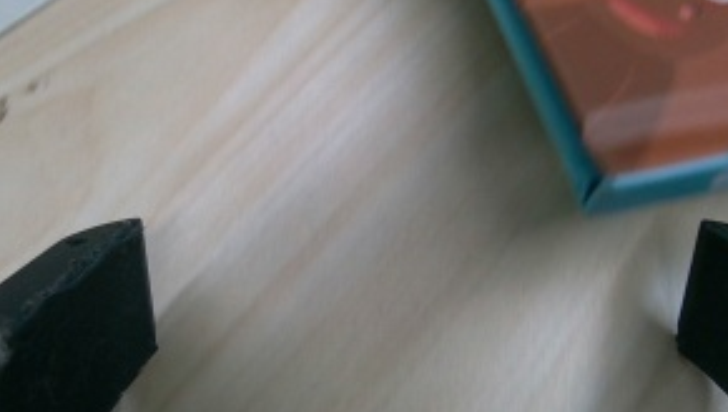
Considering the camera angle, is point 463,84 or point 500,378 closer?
point 500,378

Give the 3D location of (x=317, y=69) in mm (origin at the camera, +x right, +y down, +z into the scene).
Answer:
(-10, -31, 121)

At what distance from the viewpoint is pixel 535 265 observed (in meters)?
0.101

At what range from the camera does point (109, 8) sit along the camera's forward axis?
0.423 ft

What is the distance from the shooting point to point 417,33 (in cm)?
12.5

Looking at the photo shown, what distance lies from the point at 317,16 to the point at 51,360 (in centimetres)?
9.4

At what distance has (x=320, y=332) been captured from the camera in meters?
0.096

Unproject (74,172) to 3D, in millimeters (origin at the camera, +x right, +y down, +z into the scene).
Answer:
(-59, -7, 110)

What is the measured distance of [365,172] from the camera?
0.110 metres

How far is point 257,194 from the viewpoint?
0.352ft

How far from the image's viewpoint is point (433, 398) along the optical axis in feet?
0.299

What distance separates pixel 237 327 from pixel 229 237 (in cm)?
1.7

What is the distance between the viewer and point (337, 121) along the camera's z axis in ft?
0.377

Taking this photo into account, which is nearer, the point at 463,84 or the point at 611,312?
the point at 611,312

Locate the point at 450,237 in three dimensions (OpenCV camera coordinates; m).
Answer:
(0.016, 0.006, 0.104)

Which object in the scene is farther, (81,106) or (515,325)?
(81,106)

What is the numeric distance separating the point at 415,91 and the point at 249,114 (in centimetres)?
3.6

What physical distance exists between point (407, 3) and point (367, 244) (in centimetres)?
6.2

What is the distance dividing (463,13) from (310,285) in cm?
7.4

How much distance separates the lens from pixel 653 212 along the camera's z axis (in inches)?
4.15
